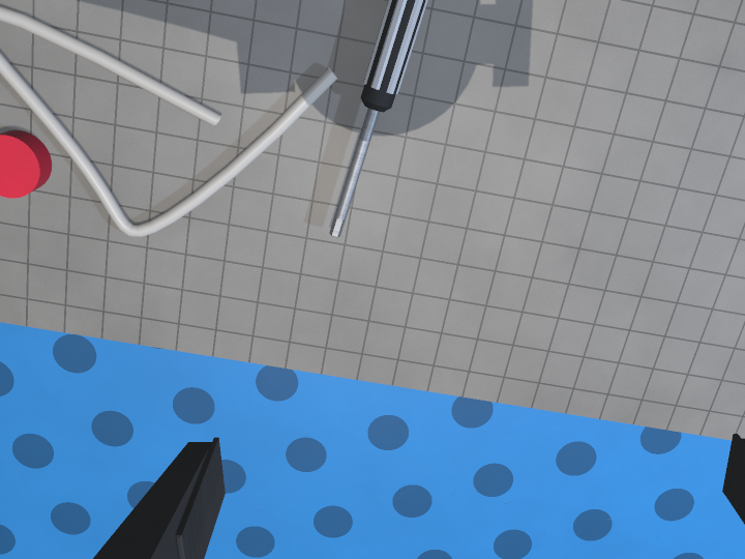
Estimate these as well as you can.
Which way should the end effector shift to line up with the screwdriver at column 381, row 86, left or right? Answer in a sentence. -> The answer is left.
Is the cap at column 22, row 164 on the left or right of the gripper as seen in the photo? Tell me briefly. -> left
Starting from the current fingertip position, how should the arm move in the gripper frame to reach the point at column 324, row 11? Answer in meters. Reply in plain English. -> 0.045 meters to the left, 0.066 meters up and 0.268 meters forward in the hand's frame.
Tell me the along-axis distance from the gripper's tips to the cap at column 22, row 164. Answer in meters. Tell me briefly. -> 0.248 meters along the approach axis.
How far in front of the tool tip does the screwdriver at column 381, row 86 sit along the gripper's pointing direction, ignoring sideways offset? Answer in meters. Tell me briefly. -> Approx. 0.252 meters.
